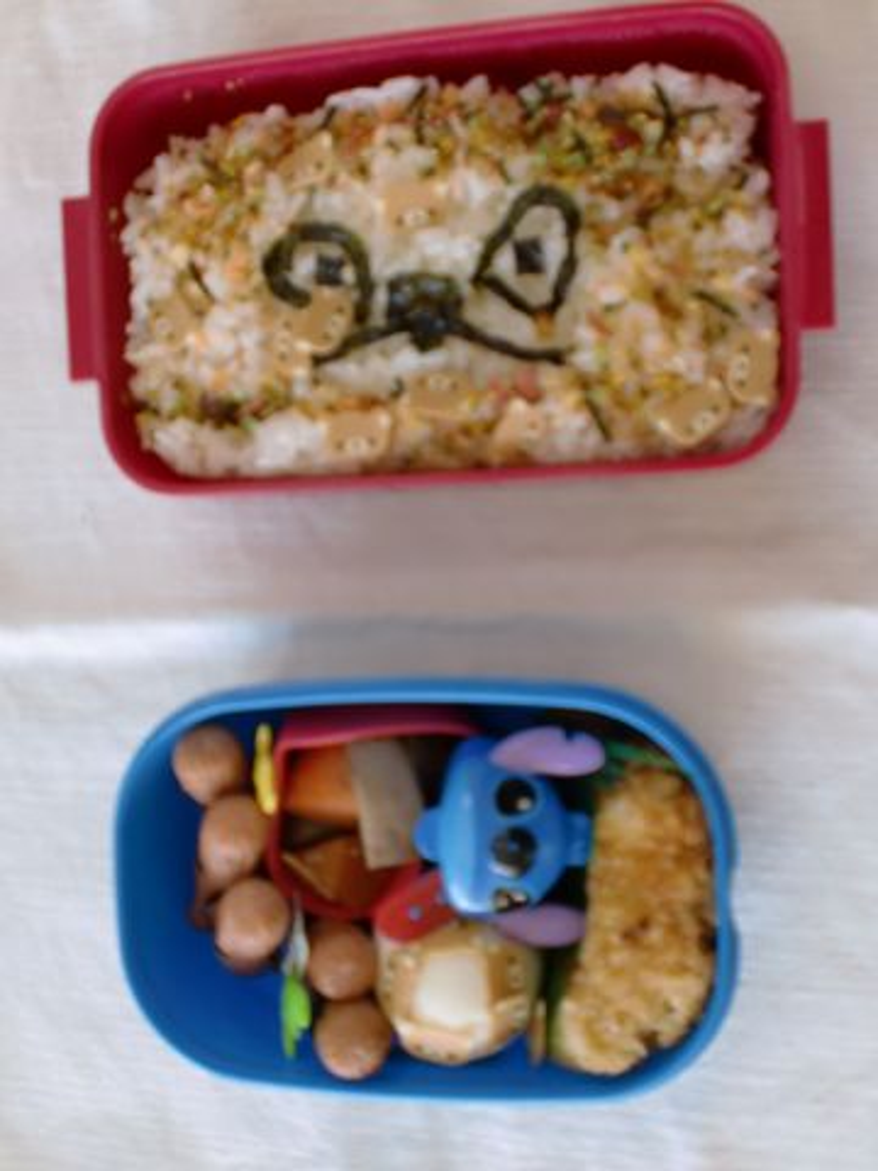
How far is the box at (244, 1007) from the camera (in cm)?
31.6
